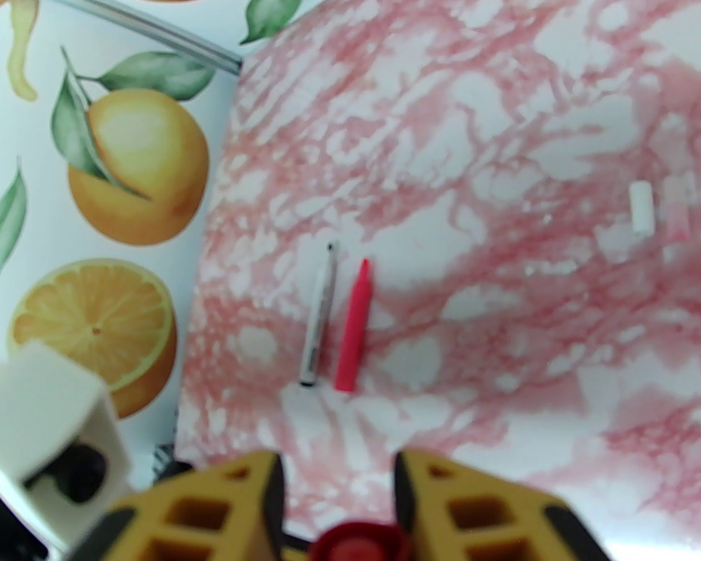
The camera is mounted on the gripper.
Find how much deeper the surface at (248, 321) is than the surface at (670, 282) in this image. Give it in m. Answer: ~0.327m.
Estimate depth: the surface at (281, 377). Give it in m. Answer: ~0.476m.
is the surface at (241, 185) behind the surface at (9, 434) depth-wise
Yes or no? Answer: Yes.
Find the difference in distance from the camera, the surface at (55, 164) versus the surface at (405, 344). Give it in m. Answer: ~0.243m.
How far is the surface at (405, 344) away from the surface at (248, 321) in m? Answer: ~0.244m.
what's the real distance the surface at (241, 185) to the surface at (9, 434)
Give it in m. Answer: ~0.588m.
